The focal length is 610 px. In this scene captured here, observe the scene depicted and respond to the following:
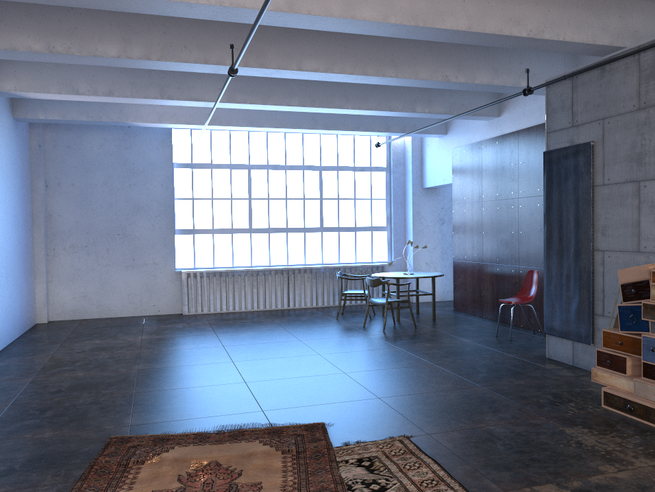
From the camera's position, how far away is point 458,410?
207 inches

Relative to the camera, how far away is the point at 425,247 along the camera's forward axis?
11.0 meters

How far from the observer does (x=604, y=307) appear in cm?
629

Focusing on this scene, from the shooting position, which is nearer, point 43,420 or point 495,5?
point 43,420

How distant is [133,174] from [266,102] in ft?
13.6

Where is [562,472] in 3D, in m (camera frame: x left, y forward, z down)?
(-1.52, 3.84, 1.47)

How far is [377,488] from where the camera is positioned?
12.0 ft

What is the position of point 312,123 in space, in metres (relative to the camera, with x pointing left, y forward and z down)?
(0.27, 11.27, -2.27)

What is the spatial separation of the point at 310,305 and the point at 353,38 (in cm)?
665

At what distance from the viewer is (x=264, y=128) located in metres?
11.1

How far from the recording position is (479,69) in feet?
25.6

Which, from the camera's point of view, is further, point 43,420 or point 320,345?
point 320,345

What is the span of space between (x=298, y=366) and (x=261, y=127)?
5.28m

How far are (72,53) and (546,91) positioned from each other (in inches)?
210

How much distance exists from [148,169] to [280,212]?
108 inches

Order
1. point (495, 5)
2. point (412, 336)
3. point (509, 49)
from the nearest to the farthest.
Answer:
point (495, 5) < point (509, 49) < point (412, 336)

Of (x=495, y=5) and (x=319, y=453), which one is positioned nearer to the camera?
(x=319, y=453)

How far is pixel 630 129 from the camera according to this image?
5.89m

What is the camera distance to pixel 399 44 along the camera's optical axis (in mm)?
7488

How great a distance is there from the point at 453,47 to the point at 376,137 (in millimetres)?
5775

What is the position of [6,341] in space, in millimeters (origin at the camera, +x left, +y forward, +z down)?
(4661, 9102, 1388)

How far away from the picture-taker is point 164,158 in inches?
478

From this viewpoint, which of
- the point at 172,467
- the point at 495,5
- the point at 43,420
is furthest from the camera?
the point at 495,5
